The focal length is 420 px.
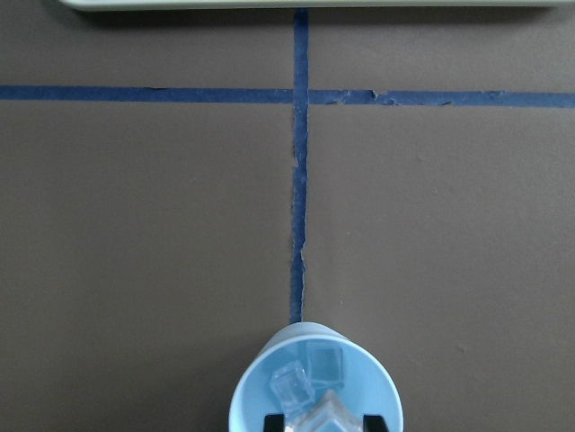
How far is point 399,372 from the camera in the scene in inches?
10.49

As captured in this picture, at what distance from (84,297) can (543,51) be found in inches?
13.56

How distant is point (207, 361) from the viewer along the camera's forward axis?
0.27 m

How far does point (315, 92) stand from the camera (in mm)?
276

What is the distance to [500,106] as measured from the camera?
0.905 ft

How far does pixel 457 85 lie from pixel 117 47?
22.8 cm

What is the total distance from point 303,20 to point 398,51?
67 mm

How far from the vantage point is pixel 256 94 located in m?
0.28

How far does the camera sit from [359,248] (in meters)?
0.27

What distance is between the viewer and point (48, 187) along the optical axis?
10.72 inches

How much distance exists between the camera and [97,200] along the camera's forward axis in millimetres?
272

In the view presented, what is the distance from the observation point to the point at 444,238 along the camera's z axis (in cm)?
27.1

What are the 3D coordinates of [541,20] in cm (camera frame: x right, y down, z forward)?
(17.1, -13.1, 27.9)

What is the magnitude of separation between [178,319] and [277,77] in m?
0.17

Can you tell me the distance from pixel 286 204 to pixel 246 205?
0.085 ft

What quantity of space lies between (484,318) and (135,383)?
229mm

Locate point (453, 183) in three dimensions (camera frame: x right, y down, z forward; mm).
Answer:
(108, -21, 273)

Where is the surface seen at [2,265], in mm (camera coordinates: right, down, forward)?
(-186, 33, 269)
